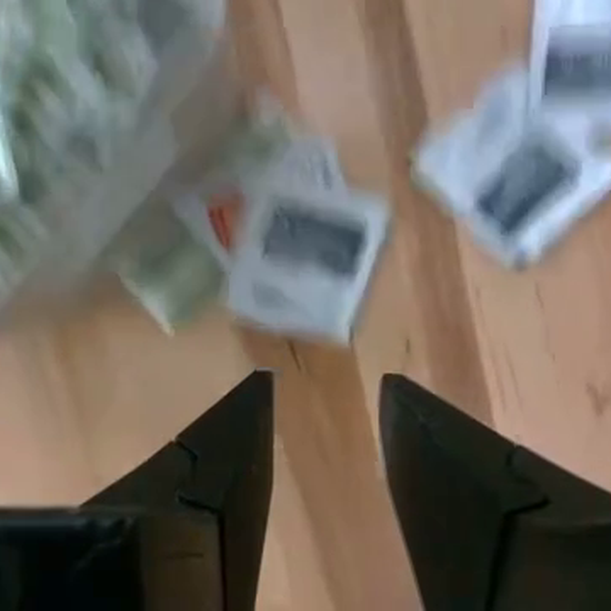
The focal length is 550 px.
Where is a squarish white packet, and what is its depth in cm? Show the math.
Location: (309, 255)
Edge pixels: (284, 333), (325, 192)
Size in pixels = √((325 - 284)² + (333 - 192)²) = 147 px
Real size ≈ 5.4 cm
Distance from the camera = focal length · real size / size in pixels = 550 · 5.4 / 147 = 20.2 cm
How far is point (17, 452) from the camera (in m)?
0.22
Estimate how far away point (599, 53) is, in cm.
18.9
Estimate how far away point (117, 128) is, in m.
0.20
